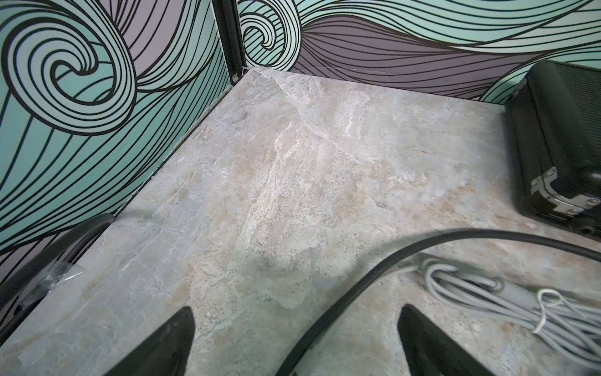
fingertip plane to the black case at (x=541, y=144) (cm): 14.0
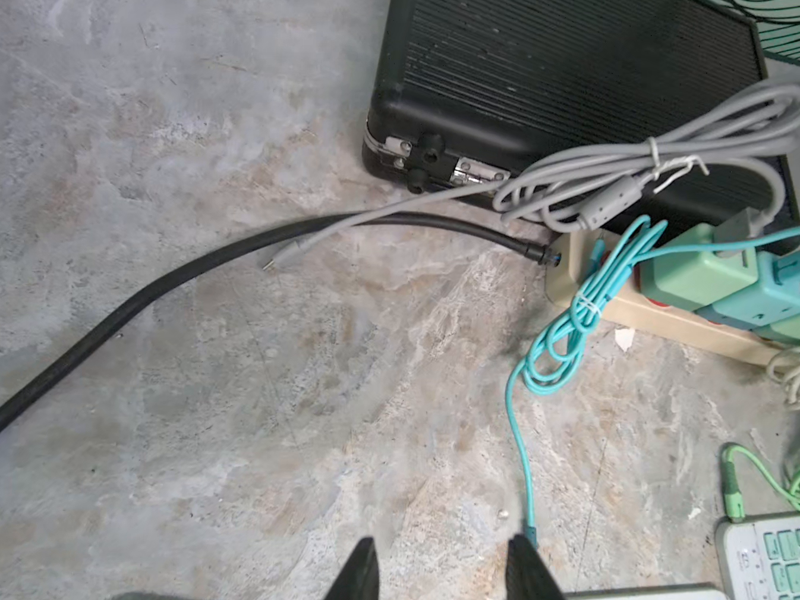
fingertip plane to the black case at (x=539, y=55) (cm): 22.5
